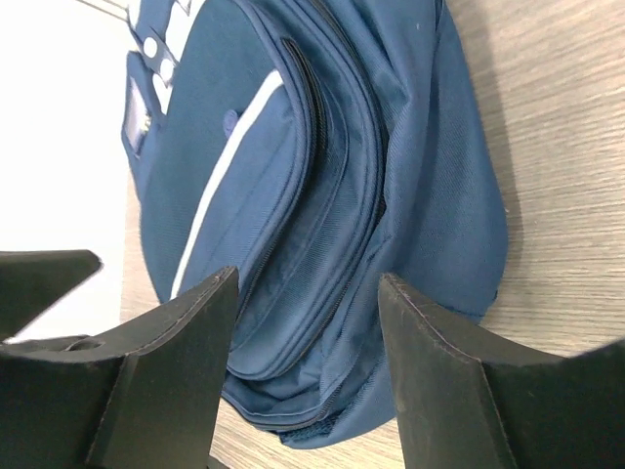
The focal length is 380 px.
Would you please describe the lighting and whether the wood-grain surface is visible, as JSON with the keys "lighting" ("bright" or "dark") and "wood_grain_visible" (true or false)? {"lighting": "bright", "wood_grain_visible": true}
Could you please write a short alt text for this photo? Gripper over a blue zippered fabric item
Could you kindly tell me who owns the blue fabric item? Sorry, the photo can't show that.
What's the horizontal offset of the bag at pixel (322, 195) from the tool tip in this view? right by 7 mm
